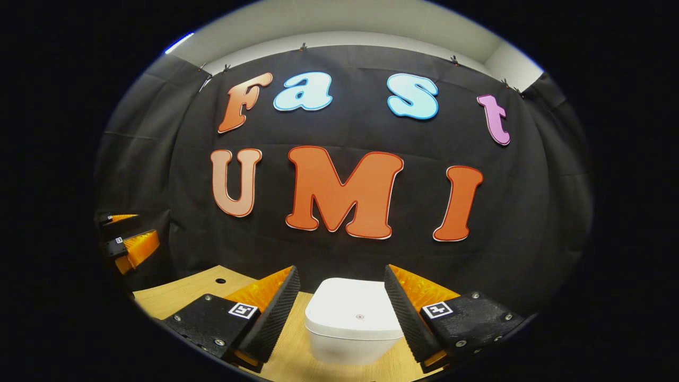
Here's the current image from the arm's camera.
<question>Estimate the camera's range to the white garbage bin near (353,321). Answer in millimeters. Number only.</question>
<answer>217</answer>
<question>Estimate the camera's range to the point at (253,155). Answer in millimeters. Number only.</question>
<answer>561</answer>
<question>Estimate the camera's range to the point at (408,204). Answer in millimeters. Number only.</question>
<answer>494</answer>
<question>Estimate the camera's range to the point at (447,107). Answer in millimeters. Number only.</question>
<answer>458</answer>
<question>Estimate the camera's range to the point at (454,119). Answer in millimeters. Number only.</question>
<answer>457</answer>
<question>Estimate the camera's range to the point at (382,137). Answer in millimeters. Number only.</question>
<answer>498</answer>
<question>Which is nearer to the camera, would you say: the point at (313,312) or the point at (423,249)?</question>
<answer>point at (313,312)</answer>
